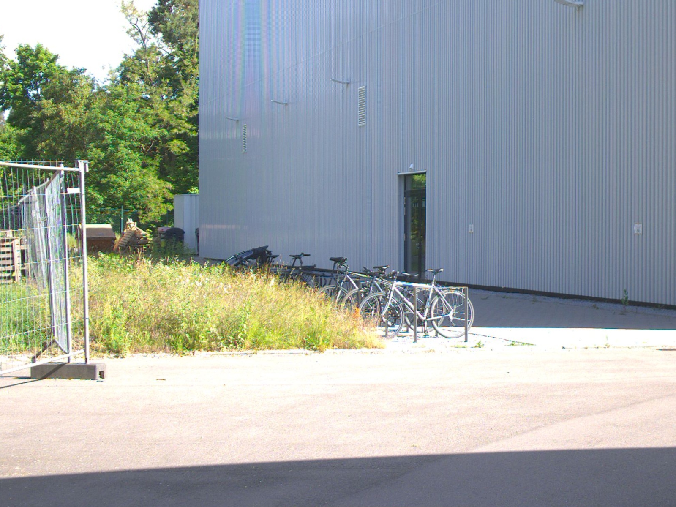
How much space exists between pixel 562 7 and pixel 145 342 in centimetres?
1608

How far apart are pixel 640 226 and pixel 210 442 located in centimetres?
1869

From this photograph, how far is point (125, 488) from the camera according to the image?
27.2 feet

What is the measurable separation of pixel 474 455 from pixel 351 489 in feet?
4.71

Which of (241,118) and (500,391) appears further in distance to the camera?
(241,118)

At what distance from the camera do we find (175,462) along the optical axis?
29.9 feet

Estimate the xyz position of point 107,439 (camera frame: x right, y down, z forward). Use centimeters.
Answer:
(-159, 128, 1005)

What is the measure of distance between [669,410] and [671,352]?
6654 mm

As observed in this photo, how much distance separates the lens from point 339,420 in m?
11.0

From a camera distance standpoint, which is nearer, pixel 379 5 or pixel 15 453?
pixel 15 453

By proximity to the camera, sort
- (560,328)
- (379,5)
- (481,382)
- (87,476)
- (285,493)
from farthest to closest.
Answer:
(379,5), (560,328), (481,382), (87,476), (285,493)

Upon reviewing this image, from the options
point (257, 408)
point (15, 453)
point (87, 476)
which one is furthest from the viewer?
point (257, 408)

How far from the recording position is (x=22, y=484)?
8.46 metres

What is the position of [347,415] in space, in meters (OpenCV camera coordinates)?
(0.08, 1.25, 11.23)

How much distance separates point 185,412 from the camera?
11.5m

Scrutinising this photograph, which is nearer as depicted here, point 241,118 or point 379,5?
point 379,5

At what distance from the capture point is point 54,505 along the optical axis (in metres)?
7.79

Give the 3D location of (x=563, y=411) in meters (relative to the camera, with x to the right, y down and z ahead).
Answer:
(1.81, 1.26, 11.60)

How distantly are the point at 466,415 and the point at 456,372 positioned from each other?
3.41 meters

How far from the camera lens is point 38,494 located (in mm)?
8197

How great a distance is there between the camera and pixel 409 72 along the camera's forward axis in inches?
1588

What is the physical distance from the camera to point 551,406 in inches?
469

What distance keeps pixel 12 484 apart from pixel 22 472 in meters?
0.34
